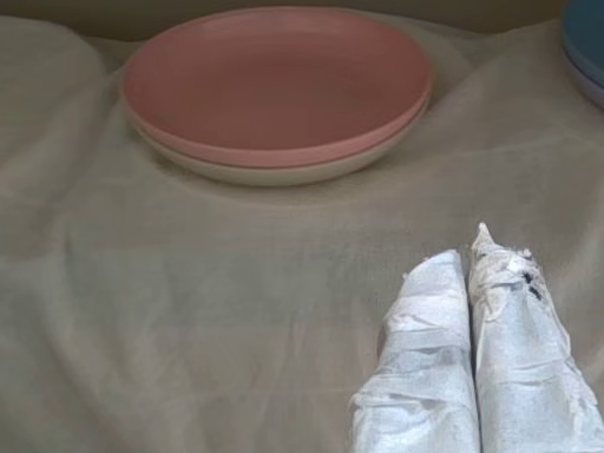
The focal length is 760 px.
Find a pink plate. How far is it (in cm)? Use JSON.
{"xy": [273, 87], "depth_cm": 49.8}
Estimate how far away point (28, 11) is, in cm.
64.2
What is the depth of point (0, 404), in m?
0.472
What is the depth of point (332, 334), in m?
0.437
